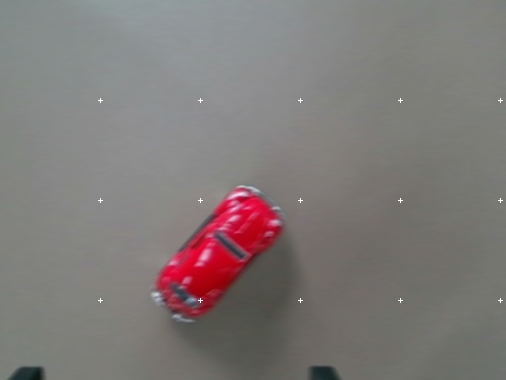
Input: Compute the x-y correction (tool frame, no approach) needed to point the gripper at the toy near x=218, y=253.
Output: Roughly 18 millimeters to the right and 21 millimeters up.
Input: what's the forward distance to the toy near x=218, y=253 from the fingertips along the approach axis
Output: Roughly 126 millimeters.
